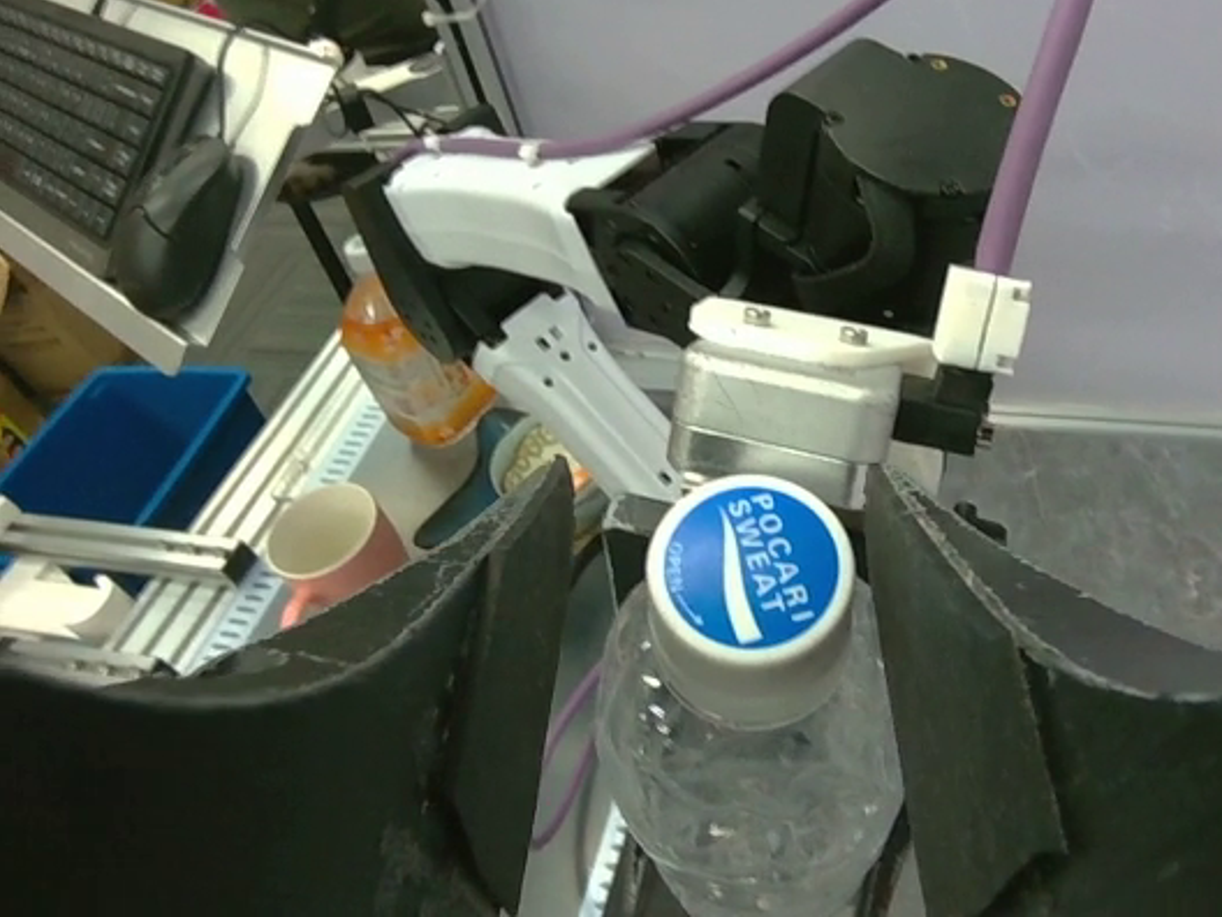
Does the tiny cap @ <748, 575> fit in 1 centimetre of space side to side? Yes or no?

no

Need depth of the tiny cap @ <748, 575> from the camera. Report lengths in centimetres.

About 12.2 centimetres.

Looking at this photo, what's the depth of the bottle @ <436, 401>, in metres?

Around 0.790 metres.

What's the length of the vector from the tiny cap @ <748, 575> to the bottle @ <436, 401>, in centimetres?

Close to 71.6 centimetres.

